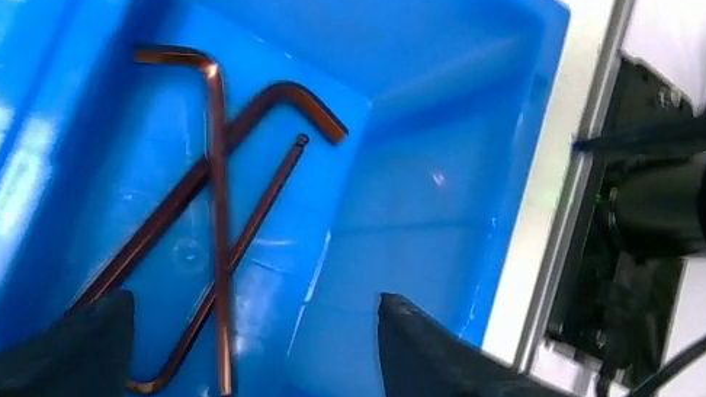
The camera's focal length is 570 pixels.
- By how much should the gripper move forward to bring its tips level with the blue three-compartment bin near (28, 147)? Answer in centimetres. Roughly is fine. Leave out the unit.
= 2
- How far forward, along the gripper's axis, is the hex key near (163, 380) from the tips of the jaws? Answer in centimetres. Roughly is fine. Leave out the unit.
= 3
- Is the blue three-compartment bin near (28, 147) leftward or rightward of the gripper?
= left
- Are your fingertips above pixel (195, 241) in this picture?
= no
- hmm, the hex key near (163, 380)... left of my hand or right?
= left
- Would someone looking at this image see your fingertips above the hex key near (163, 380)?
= yes
